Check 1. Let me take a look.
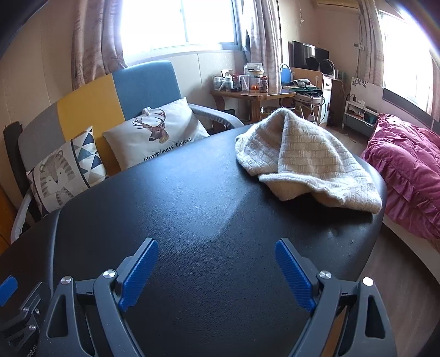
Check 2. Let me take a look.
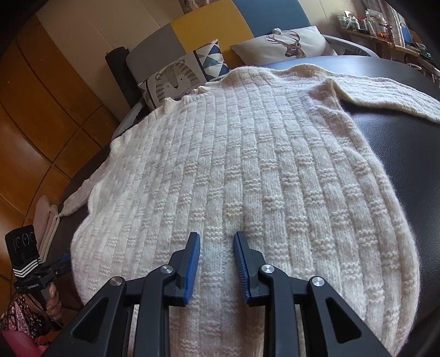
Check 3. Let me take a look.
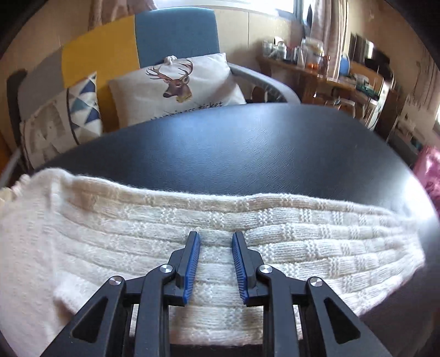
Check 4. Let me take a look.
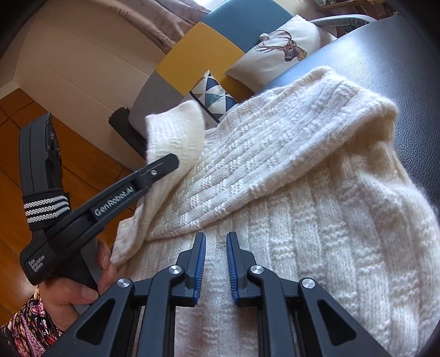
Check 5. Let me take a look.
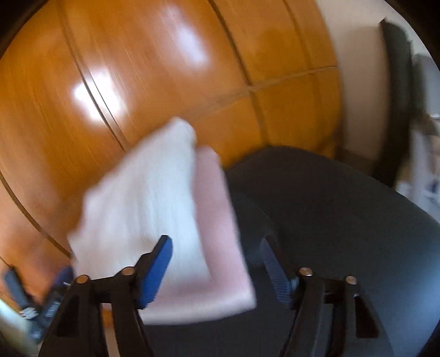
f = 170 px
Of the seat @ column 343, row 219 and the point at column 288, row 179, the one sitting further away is the point at column 288, row 179.
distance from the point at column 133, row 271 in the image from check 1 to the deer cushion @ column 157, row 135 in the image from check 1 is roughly 0.81 m
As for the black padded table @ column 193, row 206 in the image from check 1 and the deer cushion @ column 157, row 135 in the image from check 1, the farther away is the deer cushion.
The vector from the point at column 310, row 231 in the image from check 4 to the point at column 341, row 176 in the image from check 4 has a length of 0.05 m.
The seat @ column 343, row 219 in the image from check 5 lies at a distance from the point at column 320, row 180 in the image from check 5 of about 0.13 m.
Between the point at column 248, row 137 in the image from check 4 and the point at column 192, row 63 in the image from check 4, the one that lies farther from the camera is the point at column 192, row 63 in the image from check 4.
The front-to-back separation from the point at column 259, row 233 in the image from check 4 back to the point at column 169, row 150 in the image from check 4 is 0.06 m.
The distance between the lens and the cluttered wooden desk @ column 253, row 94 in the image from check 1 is 1.04 m.
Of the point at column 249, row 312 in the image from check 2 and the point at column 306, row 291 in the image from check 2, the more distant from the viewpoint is the point at column 249, row 312 in the image from check 2.
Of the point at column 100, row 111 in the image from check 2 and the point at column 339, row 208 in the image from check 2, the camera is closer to the point at column 339, row 208 in the image from check 2.
